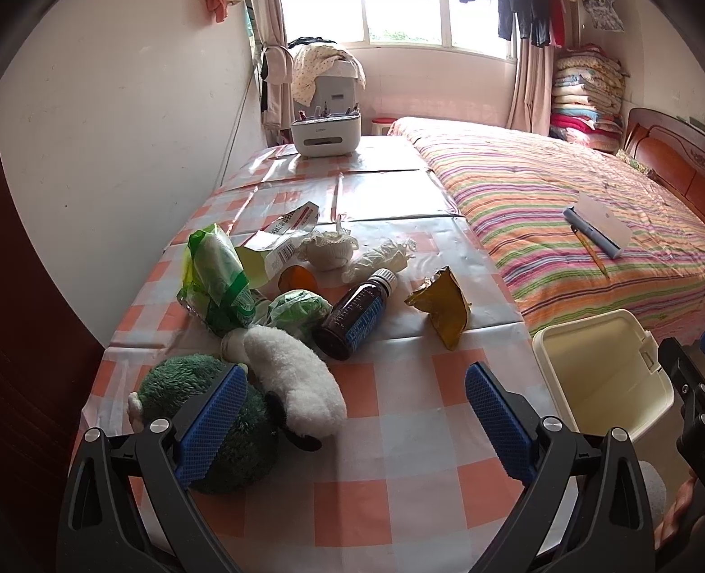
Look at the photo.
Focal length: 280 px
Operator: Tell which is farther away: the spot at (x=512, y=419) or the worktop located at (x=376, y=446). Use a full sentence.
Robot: For the spot at (x=512, y=419) versus the worktop located at (x=376, y=446), the deeper object is the worktop located at (x=376, y=446).
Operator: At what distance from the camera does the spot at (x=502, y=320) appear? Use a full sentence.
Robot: From where the picture was taken, the spot at (x=502, y=320) is about 28.1 centimeters away.
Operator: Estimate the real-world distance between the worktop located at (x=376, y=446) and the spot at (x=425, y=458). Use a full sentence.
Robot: The direct distance between the worktop located at (x=376, y=446) and the spot at (x=425, y=458) works out to 4.1 centimeters.
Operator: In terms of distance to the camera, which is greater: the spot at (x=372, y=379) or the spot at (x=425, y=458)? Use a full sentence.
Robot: Depth comparison of the spot at (x=372, y=379) and the spot at (x=425, y=458): the farther is the spot at (x=372, y=379).
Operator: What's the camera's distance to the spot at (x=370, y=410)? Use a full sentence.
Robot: In camera coordinates, the spot at (x=370, y=410) has a depth of 22.3 centimeters.
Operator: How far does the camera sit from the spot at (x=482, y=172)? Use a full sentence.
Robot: In camera coordinates, the spot at (x=482, y=172) has a depth of 62.6 centimeters.
